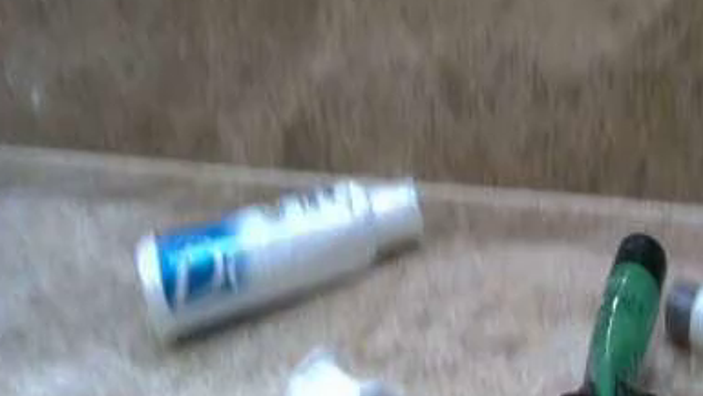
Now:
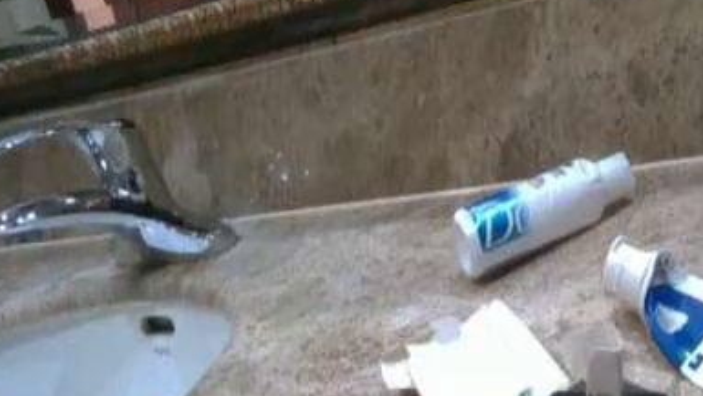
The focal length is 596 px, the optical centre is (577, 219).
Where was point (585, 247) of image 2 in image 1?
[336, 309]
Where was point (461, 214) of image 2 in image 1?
[148, 250]
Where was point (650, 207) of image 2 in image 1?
[439, 260]
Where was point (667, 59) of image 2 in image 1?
[489, 68]
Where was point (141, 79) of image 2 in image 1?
out of view
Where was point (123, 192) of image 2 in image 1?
out of view
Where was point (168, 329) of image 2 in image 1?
out of view
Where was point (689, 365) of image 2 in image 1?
out of view
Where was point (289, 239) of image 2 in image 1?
out of view
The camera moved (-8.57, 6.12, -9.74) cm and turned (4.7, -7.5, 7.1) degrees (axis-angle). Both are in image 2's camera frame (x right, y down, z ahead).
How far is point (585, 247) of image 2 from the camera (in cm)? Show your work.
Match in image 1: (336, 309)
Lens distortion: small, but non-square pixels can throw off triangulation
Depth by eye ≈ 42.6 cm
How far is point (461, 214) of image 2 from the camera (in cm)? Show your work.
Match in image 1: (148, 250)
Lens distortion: small
With the camera's turn undone = (148, 250) rotated by (-4.7, 7.5, -7.1) degrees = (262, 340)
Shift in x = 262 − 461 = -199 px
Pixels from centre = 262 − 577 = -315 px
Depth = (focal length × move right − pixels from centre × move ahead) ÷ shift = (596 × (-8.57) − (-315) × (-9.74)) ÷ (-199) = (-5107.72 − 3068.1) ÷ (-199) = -8175.82 ÷ (-199) = 41.1 cm
